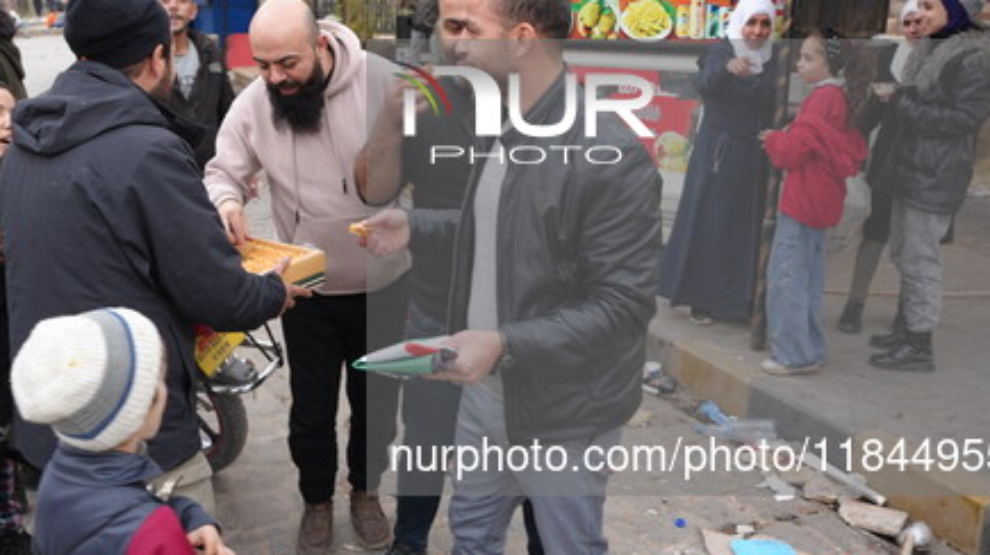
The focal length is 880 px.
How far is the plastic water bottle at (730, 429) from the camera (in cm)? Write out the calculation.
Edge pixels: (696, 431), (776, 431)
Real span ~ 38.3 cm
Span in pixels = 776 - 696 = 80 px
Distance = focal length * real span / span in pixels = 880 * 38.3 / 80 = 421.3 cm
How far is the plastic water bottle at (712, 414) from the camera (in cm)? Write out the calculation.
Edge pixels: (699, 404), (725, 424)
Real span ~ 16.8 cm
Span in pixels = sqrt((725 - 699)**2 + (424 - 404)**2) = 33 px
Distance = focal length * real span / span in pixels = 880 * 16.8 / 33 = 448.0 cm
